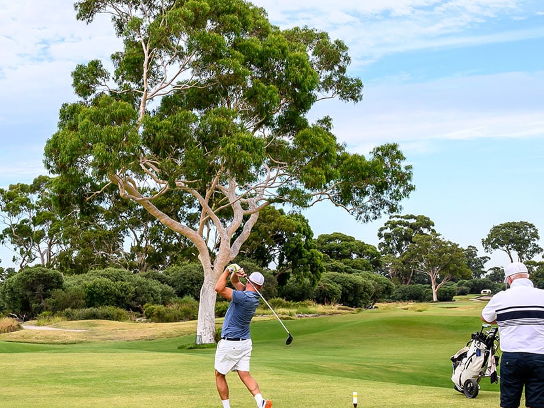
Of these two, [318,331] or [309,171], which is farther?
[318,331]

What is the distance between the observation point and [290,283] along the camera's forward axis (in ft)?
219

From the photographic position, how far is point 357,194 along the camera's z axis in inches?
1534

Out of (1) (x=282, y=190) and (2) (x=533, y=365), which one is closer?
(2) (x=533, y=365)

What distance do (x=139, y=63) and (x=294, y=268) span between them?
26.2 metres

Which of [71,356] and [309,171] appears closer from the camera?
[71,356]

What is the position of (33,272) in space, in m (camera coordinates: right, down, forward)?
(-18.16, 5.18, 60.40)

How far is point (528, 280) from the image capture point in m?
8.50

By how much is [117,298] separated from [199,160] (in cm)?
3209

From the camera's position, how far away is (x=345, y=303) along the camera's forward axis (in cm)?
7398

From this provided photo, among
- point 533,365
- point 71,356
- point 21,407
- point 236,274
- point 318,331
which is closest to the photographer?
point 533,365

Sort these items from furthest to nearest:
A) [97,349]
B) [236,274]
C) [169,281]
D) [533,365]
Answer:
[169,281] → [97,349] → [236,274] → [533,365]

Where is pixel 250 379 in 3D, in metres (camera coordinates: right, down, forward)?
(-0.31, 2.49, 11.20)

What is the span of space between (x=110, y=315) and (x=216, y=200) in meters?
18.2

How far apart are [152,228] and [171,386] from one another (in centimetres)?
6371

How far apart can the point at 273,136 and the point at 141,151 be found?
24.0 feet

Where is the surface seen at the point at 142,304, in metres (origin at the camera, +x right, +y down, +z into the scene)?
(-10.31, 8.02, 63.03)

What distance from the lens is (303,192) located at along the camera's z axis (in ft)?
117

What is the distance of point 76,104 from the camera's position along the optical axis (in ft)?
116

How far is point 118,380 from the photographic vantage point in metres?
17.5

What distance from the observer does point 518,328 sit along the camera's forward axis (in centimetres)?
807

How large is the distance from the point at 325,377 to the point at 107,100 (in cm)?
1935

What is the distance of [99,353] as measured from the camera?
87.3 feet
